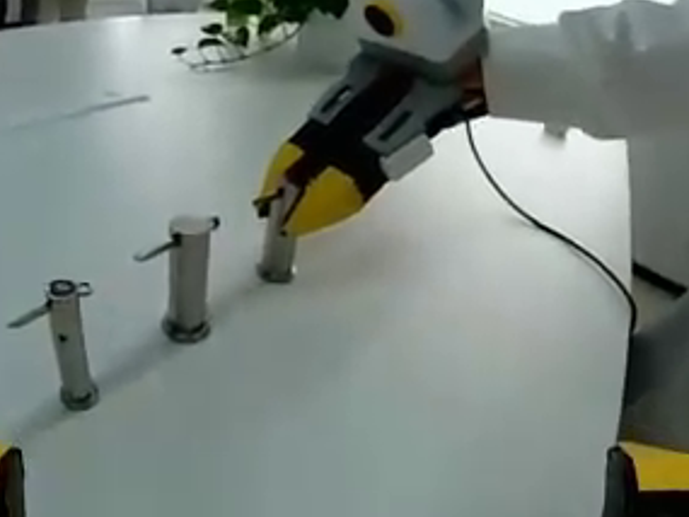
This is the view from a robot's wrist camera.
Which one is farther, camera-wise: point (368, 283) or point (366, 22)? point (368, 283)
More than 70 cm between the camera and point (303, 264)? Answer yes or no. No
Give me the range from the camera to point (441, 192). Give it in centimetres. 49.9
Which is the closer of the two, point (668, 119) or point (129, 155)? point (668, 119)
Tell me if point (622, 426) is nearer to the camera than 10 cm. Answer yes or no. No
How far apart, point to point, are point (441, 192) and point (668, 119)? Give it in centimetres. 24.8
Tell me the distance between point (368, 283) and point (366, 22). Give it in centimetres. 16.6
Give the 3D distance separating point (622, 426) and point (129, 155). Give it in centimetres. 45.5
